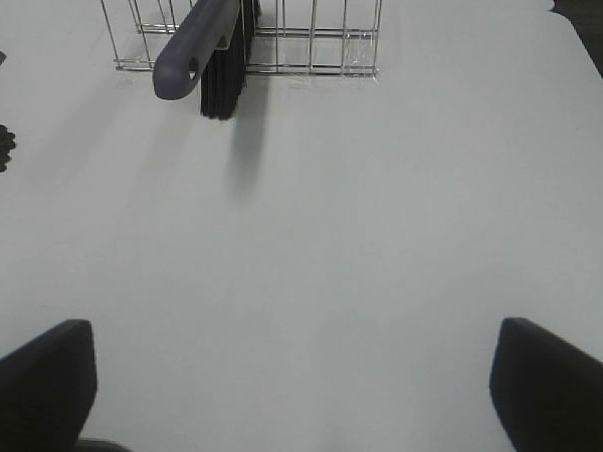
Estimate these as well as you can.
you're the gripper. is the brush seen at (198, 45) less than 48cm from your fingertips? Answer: yep
